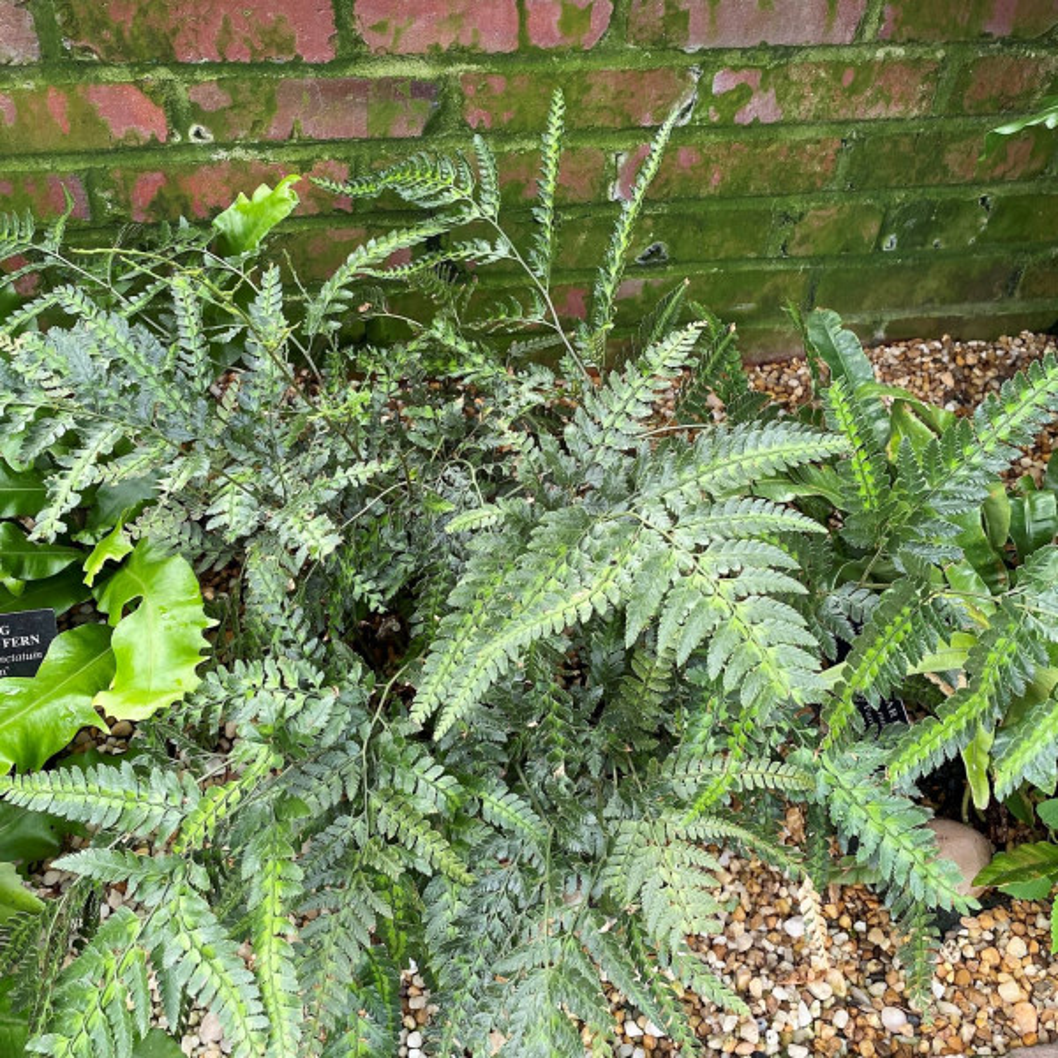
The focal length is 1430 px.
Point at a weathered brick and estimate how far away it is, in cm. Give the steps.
Position in the image: (207, 189)
Endpoints: (99, 194), (344, 178)
Span in pixels = √((344 − 99)² + (194 − 178)²) = 246 px
Physical span ≈ 20.1 cm
Distance = focal length × physical span ÷ span in pixels = 1430 × 20.1 ÷ 246 = 116.8 cm
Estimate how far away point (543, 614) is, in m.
0.831
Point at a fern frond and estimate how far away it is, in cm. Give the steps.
Position in the image: (547, 189)
Endpoints: (540, 281), (558, 89)
Span in pixels = √((558 − 540)² + (281 − 89)²) = 193 px
Physical span ≈ 13.5 cm
Distance = focal length × physical span ÷ span in pixels = 1430 × 13.5 ÷ 193 = 100.0 cm
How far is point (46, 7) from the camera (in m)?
1.065
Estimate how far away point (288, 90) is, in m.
1.124
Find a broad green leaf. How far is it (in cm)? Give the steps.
Position in the image: (152, 633)
Endpoints: (145, 718), (161, 551)
Span in pixels = √((161 − 145)² + (718 − 551)²) = 168 px
Physical span ≈ 11.9 cm
Distance = focal length × physical span ÷ span in pixels = 1430 × 11.9 ÷ 168 = 101.3 cm
